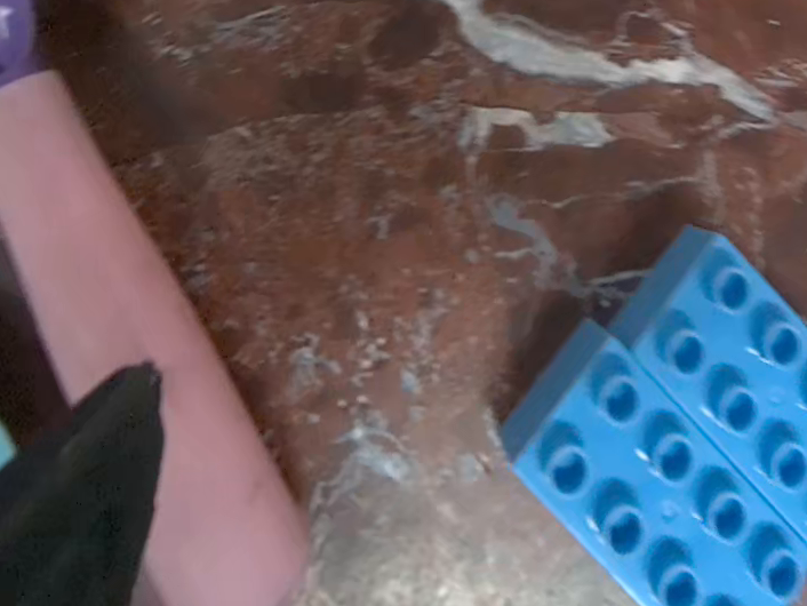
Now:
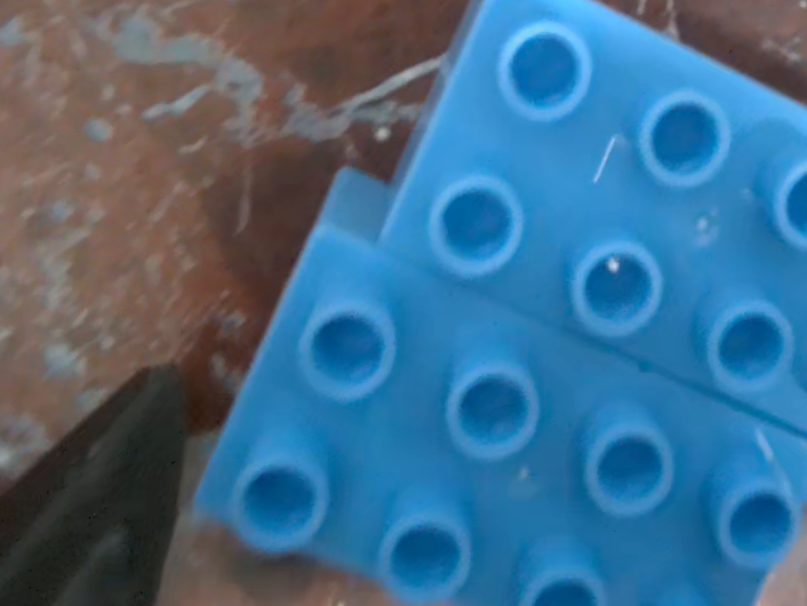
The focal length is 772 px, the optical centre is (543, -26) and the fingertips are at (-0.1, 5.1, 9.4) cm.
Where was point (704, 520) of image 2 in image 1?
[756, 565]
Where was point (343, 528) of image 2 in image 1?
[591, 502]
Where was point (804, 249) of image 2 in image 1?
out of view
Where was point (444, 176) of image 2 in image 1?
[679, 326]
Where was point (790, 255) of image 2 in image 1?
out of view
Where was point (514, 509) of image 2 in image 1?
[669, 523]
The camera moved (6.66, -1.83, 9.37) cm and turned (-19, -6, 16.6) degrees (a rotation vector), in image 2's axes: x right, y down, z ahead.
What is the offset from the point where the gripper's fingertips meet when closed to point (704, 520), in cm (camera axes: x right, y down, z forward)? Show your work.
In image 1: (756, 565)
Lens distortion: small
Without the rotation = (756, 565) rotated by (19, 6, -16.6) degrees = (914, 168)
Parallax in y = 168 - 520 = -352 px
Pixels from centre = 168 - (-26) = 194 px
Depth = (focal length · move down - pixels from centre · move ahead) / parallax = (772 · (-1.83) - 194 · 9.37) / (-352) = (-1412.76 - 1817.78) / (-352) = -3230.54 / (-352) = 9.2 cm
Right of the camera ≈ 1.9 cm
Down from the camera ≈ 6.1 cm
Offset = (right, down, depth) - fingertips = (1.9, 6.1, 9.2) - (-0.1, 5.1, 9.4) = (2.0, 1.0, -0.2) cm
Would closing now pinch that exact spot? yes
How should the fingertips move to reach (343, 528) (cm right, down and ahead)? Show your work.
In image 1: (591, 502)
Lens distortion: small
Without the rotation = (591, 502) rotated by (19, 6, -16.6) degrees = (757, 155)
Parallax in x = 757 - 343 = 414 px
Pixels from centre = 757 - 543 = 214 px
Depth = (focal length · move right - pixels from centre · move ahead) / parallax = (772 · 6.66 - 214 · 9.37) / 414 = (5141.52 - 2005.18) / 414 = 3136.34 / 414 = 7.6 cm
Right of the camera ≈ -2.0 cm
Down from the camera ≈ 5.1 cm
Offset = (right, down, depth) - fingertips = (-2.0, 5.1, 7.6) - (-0.1, 5.1, 9.4) = (-1.9, 0.0, -1.8) cm
Would closing now pinch that exact spot? yes
